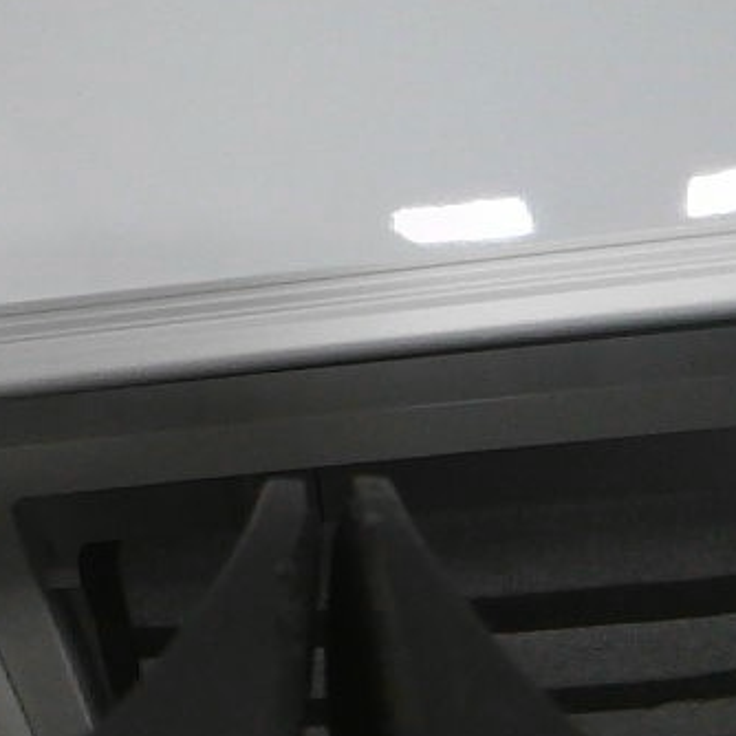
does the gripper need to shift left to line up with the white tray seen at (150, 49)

Yes

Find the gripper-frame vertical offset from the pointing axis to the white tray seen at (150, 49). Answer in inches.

1.1 inches up.

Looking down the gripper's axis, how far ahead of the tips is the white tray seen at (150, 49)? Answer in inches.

Around 5.7 inches to go.

